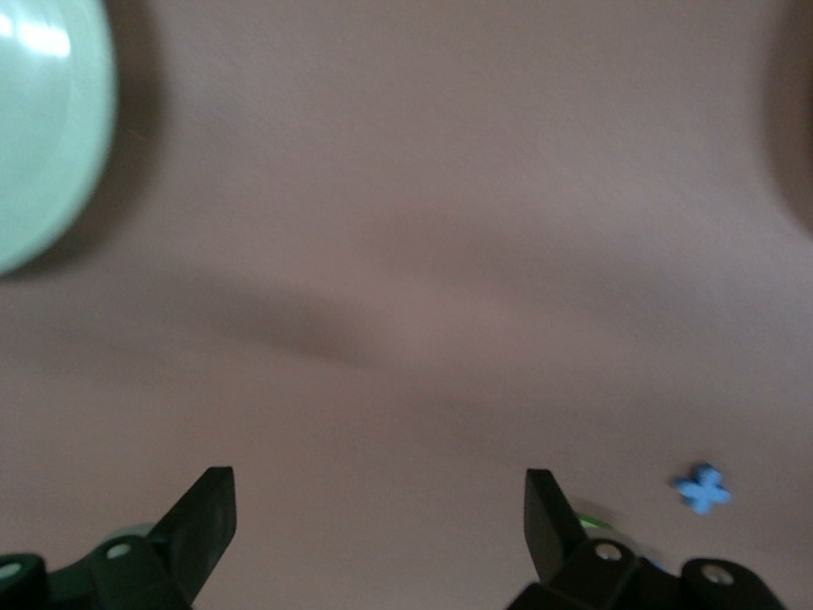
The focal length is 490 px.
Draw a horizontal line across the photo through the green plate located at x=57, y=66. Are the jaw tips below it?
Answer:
yes
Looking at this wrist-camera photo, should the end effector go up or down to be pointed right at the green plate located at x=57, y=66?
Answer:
up
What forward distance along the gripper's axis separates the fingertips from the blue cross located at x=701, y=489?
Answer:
approximately 11.8 centimetres
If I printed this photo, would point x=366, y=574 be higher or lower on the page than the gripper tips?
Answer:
lower
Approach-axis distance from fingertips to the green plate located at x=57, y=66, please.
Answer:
approximately 6.1 centimetres
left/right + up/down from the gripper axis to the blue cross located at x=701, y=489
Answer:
right: 18.1 centimetres, down: 5.3 centimetres
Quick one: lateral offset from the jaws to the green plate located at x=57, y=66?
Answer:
left: 14.2 centimetres
